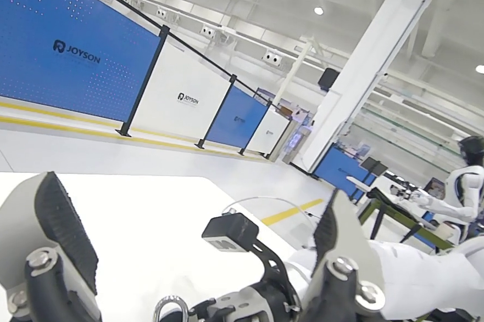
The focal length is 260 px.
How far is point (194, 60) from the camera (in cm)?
291.9
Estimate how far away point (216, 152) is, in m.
4.003
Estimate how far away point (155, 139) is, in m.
3.094
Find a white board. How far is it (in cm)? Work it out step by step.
Pixel: (184, 95)
Opposite edges: (168, 133), (198, 61)
Size in the image = √((198 − 168)² + (133 − 61)²) = 78 px
Actual size ≈ 92.3 cm
Depth = focal length × actual size ÷ size in the image = 260 × 92.3 ÷ 78 = 307.7 cm
